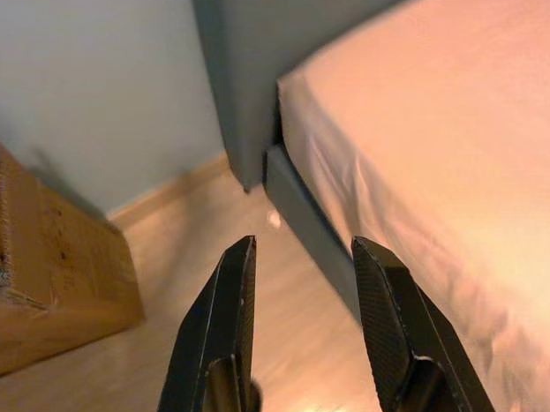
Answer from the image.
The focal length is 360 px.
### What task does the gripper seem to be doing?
It seems to be reaching toward a small pale scrap on the floor beside the bed, perhaps to pick it up.

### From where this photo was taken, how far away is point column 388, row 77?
approximately 43.1 cm

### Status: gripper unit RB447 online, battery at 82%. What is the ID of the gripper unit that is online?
The gripper unit that is online is RB447.

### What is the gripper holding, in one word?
Nothing

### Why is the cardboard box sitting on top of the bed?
It isn't; it's on the floor.

